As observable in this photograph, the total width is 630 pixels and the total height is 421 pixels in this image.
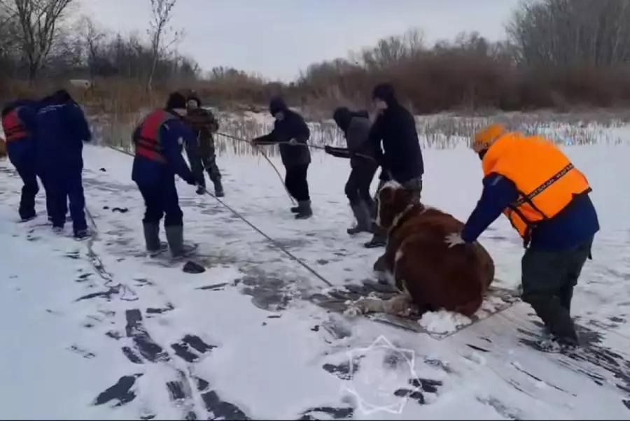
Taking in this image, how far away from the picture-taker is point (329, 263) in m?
5.72

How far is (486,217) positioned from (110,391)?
241cm

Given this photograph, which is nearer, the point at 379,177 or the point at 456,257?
the point at 456,257

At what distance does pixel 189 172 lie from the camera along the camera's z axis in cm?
569

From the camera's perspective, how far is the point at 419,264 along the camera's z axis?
409cm

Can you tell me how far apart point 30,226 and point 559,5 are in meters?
39.3

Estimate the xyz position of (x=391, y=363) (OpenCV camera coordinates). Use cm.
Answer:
(46, 93, 348)

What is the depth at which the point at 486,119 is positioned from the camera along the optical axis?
2206 cm

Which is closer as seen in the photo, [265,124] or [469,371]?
[469,371]

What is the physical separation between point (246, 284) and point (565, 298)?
257 cm

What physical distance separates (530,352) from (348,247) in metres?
2.83

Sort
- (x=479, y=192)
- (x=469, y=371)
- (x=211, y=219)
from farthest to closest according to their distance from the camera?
(x=479, y=192) > (x=211, y=219) > (x=469, y=371)

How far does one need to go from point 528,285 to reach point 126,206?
634 cm

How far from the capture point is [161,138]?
18.3 ft

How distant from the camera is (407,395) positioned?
3104 millimetres

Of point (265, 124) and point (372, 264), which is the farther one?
point (265, 124)

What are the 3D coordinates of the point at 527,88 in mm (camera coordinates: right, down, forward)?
(10529, -6054, 28469)

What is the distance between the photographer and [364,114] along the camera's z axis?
694 centimetres

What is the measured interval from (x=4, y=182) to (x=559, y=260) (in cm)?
974

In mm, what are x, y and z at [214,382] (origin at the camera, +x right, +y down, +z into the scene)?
(-574, 986, 3281)

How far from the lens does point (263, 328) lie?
4.02 metres

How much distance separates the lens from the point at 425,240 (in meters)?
4.20

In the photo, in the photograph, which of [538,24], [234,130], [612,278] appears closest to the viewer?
[612,278]
